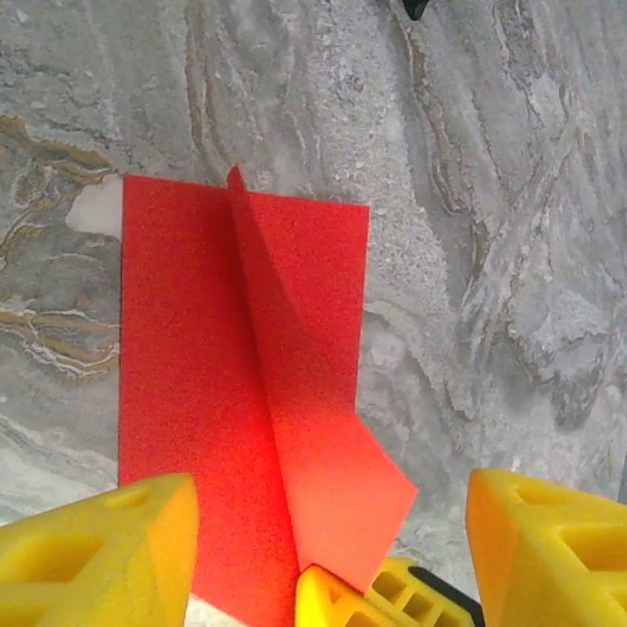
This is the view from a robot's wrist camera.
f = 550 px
Say whether the arm needs to shift left or right to align with the creased bright red paper sheet at column 244, row 280.
=> left
How far forward must the end effector still travel before its fingertips come level with the creased bright red paper sheet at column 244, row 280? I need it in cm. Digits only.
=> 9
